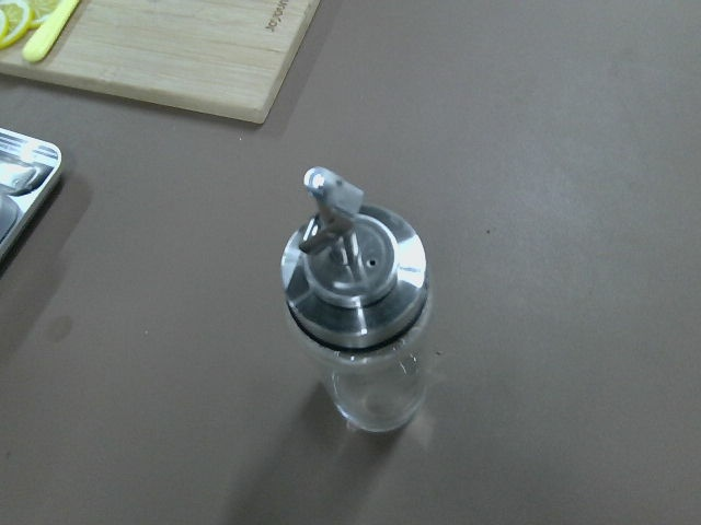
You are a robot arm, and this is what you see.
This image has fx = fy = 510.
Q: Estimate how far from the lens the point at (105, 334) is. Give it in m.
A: approximately 0.351 m
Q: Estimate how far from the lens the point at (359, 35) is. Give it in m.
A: approximately 0.451 m
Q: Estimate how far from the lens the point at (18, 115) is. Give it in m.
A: approximately 0.445 m
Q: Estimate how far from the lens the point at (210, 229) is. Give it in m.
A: approximately 0.379 m
